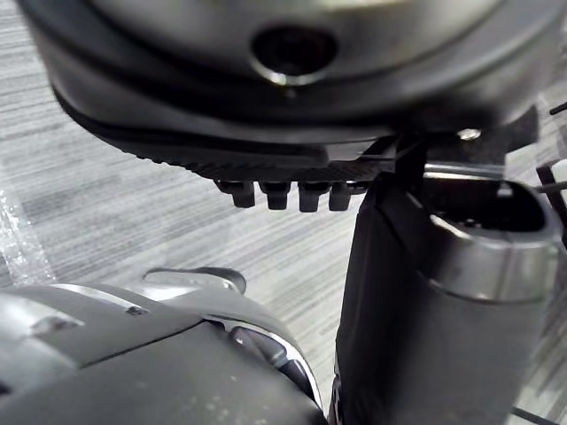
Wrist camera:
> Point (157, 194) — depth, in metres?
I'd say 0.499 metres.
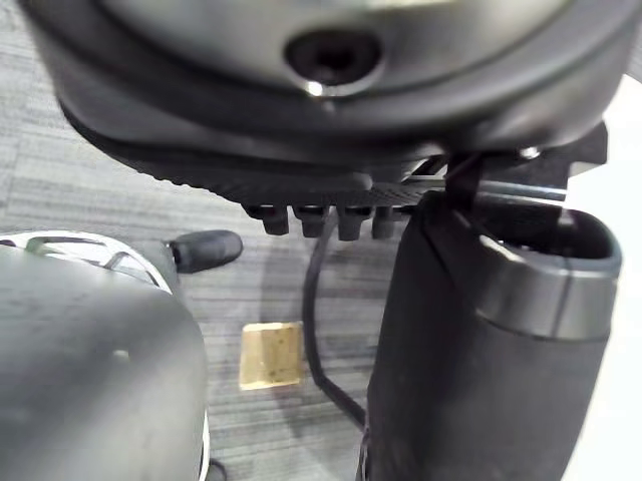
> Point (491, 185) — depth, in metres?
I'd say 0.050 metres.
